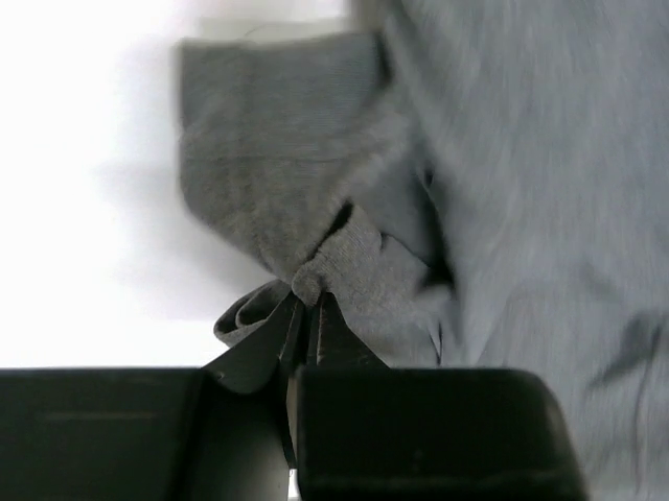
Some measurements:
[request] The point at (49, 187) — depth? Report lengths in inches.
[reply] about 6.4 inches
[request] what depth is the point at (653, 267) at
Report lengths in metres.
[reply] about 0.222 metres
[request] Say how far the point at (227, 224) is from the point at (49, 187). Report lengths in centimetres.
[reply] about 7.4 centimetres
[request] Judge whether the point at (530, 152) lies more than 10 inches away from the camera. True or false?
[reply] false
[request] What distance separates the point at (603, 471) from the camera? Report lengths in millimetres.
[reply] about 270 millimetres
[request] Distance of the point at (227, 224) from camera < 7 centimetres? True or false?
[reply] false
